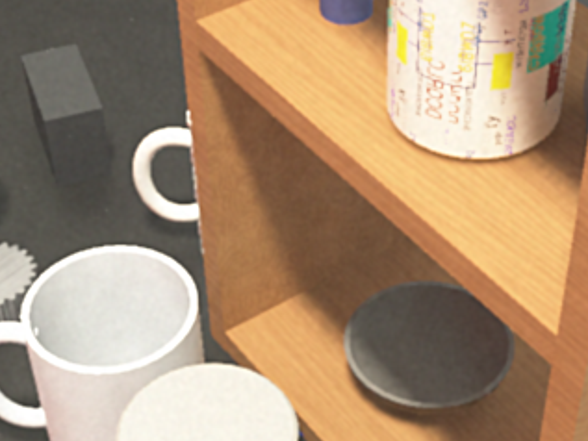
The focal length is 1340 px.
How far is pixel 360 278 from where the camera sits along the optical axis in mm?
810

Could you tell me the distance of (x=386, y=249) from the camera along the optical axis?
32.62 inches

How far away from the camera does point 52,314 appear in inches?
27.35

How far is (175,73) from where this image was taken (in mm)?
995

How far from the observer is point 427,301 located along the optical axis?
0.771m

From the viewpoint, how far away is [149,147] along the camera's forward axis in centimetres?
80.2

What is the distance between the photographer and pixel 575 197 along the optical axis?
0.537 m

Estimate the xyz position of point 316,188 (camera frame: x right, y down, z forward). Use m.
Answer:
(0.013, -0.018, 0.755)

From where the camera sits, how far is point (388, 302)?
0.766 m

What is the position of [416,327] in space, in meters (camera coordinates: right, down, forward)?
(0.070, 0.061, 0.771)

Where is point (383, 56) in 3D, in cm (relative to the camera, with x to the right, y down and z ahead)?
(4.0, -7.4, 61.0)

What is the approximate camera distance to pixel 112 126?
950mm
